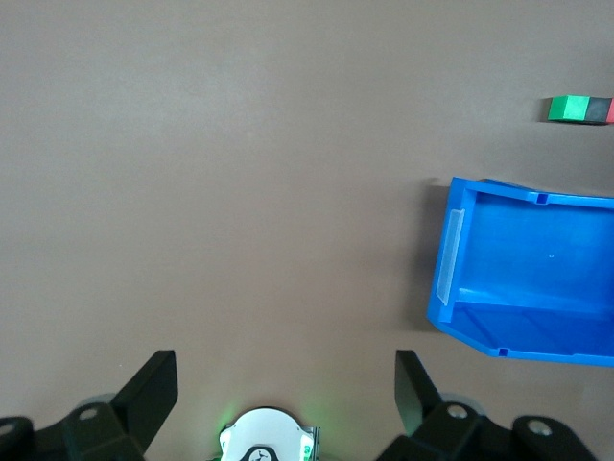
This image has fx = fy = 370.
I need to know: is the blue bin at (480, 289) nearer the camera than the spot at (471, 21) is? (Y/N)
N
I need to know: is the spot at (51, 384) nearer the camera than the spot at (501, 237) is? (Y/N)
N
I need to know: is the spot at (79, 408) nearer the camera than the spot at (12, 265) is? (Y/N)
Y
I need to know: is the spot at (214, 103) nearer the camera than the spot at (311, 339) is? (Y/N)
Y
